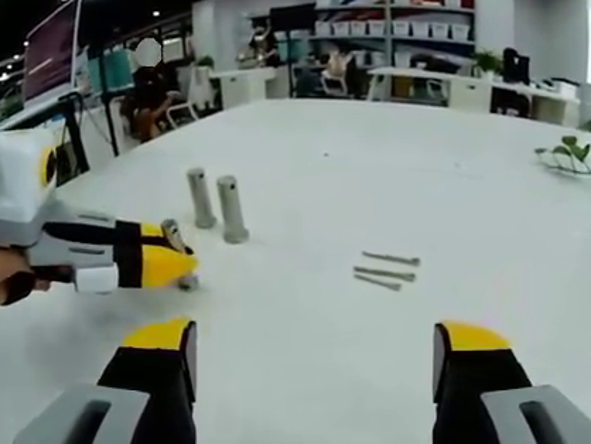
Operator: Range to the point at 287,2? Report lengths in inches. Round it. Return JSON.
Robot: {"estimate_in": 179}
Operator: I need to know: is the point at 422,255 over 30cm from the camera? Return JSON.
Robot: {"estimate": false}
